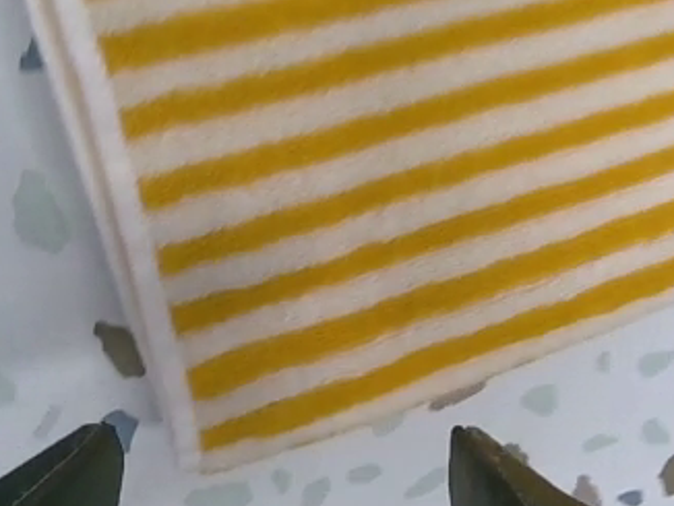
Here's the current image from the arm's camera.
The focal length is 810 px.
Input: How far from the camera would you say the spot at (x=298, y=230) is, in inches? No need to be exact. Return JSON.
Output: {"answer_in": 8}
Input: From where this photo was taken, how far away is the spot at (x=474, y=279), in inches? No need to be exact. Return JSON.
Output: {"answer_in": 9}
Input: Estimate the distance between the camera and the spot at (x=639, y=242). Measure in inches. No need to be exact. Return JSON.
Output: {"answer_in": 10}
